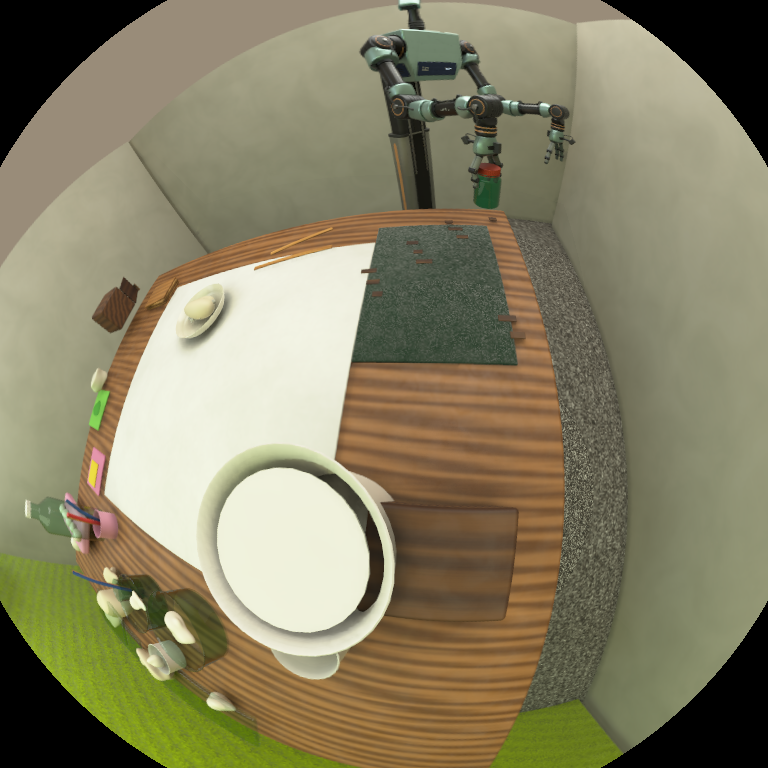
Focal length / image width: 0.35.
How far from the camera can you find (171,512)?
548mm

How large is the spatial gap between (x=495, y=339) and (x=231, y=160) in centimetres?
260.0

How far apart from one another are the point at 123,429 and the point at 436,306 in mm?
1306

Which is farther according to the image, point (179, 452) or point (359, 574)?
point (179, 452)

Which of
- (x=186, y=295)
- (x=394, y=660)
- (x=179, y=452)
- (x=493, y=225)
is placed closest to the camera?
(x=394, y=660)

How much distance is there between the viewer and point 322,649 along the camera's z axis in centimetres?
20.4

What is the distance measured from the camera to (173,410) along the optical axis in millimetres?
699

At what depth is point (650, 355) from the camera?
0.82 m

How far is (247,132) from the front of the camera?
1244 millimetres

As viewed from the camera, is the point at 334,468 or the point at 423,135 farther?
the point at 423,135

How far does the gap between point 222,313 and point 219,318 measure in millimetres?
23

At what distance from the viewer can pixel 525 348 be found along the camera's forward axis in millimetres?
582

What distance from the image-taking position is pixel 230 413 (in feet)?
2.12

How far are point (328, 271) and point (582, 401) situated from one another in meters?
1.39

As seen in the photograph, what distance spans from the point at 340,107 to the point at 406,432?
86.40 inches

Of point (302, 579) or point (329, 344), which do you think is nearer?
point (302, 579)

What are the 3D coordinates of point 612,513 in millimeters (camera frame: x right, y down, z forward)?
(1163, 659, 881)

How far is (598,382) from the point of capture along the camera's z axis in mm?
1177

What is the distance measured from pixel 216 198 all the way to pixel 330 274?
2.34m

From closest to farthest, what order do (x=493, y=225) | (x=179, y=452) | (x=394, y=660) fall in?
(x=394, y=660) < (x=179, y=452) < (x=493, y=225)

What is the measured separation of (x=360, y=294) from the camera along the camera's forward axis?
73.3 centimetres

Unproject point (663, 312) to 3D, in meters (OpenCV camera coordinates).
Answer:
(1.264, -0.323, 0.689)

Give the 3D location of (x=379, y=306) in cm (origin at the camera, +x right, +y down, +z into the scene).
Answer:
(-1.2, -21.0, 70.0)
